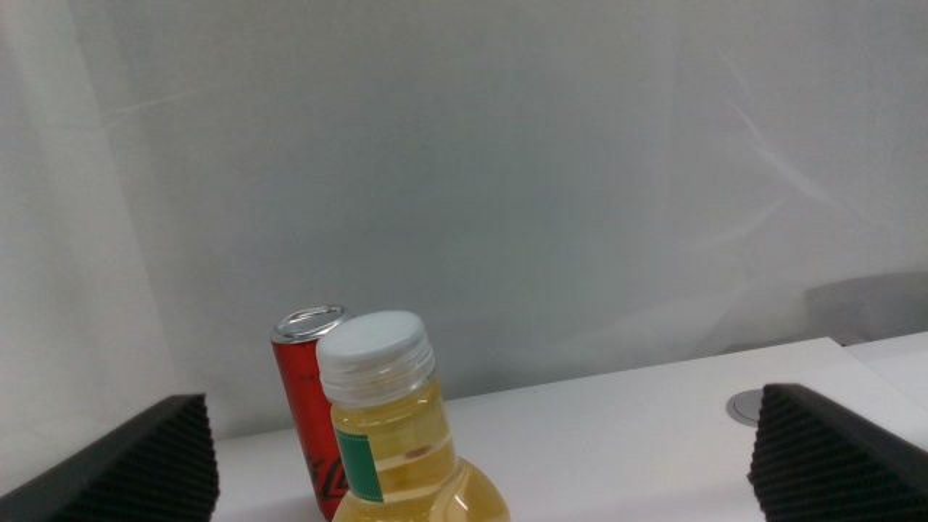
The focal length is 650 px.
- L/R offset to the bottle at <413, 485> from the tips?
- left: 2.2cm
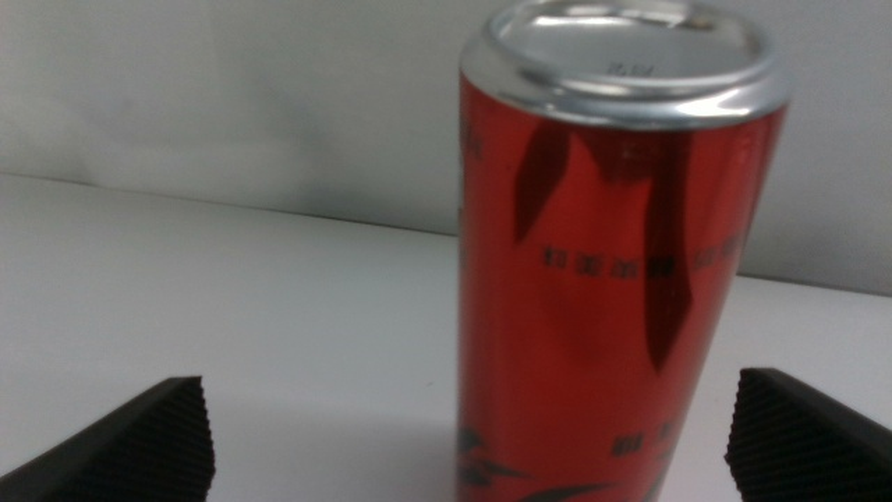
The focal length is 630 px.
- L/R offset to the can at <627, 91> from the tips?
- right: 2.7cm
